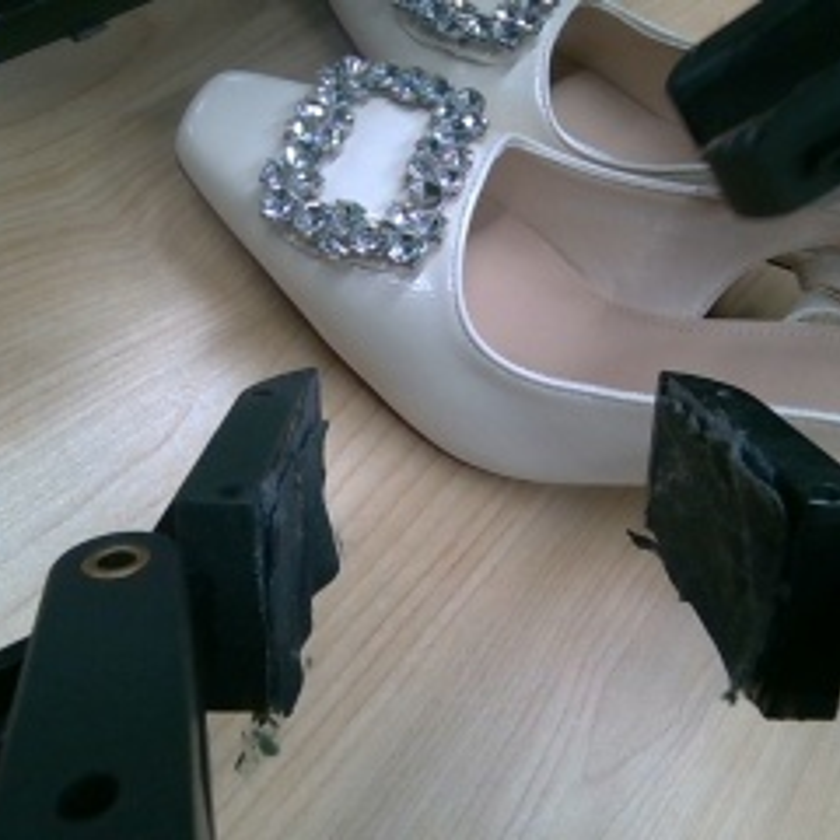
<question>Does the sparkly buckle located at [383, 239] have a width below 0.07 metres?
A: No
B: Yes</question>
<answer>B</answer>
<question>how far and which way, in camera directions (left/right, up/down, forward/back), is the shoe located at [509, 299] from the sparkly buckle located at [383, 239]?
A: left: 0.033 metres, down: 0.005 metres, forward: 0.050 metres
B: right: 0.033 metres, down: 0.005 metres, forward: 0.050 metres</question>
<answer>B</answer>
